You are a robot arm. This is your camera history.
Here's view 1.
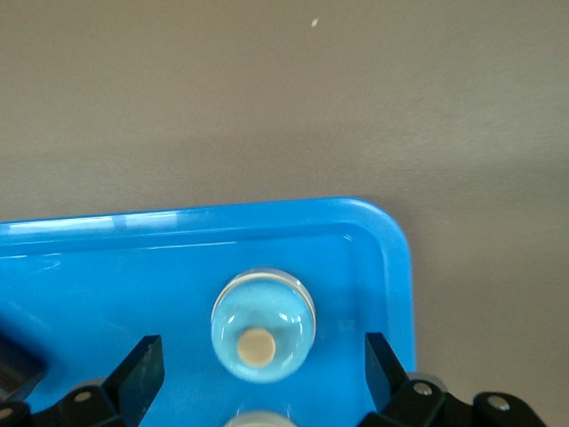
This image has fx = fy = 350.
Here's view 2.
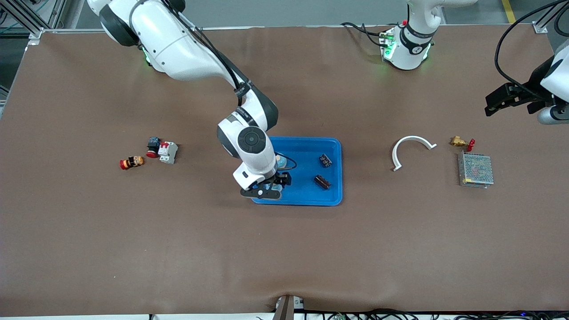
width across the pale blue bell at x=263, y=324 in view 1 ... 57 mm.
